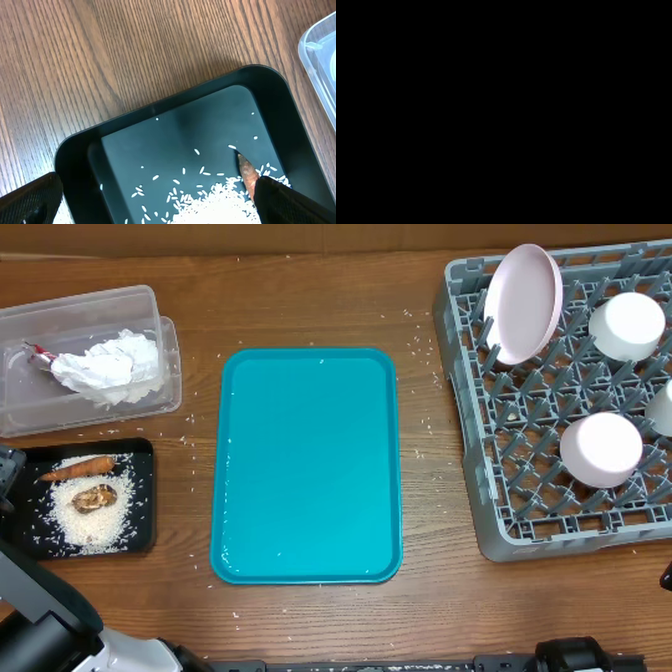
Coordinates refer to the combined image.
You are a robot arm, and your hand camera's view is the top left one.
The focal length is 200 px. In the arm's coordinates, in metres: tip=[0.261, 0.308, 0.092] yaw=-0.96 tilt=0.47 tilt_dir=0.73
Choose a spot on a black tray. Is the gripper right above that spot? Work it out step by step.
Black tray: at (165, 133)
Where the gripper would land: (164, 149)
Offset right in the picture ~ 0.000 m
Offset up in the picture ~ 0.015 m
Picture right, in the arm's axes = (cos(yaw), sin(yaw)) = (cos(-0.96), sin(-0.96)) = (0.574, -0.819)
Picture up, in the arm's axes = (-sin(yaw), cos(yaw)) = (0.819, 0.574)
Move = offset right * picture right + offset up * picture up = 0.000 * (0.574, -0.819) + 0.015 * (0.819, 0.574) = (0.012, 0.009) m
New position = tip + move = (0.261, 0.308) + (0.012, 0.009) = (0.273, 0.317) m
Length of the move = sqrt(0.012**2 + 0.009**2) = 0.015 m
Lined up (within 0.02 m)? 0.015 < 0.02, so yes
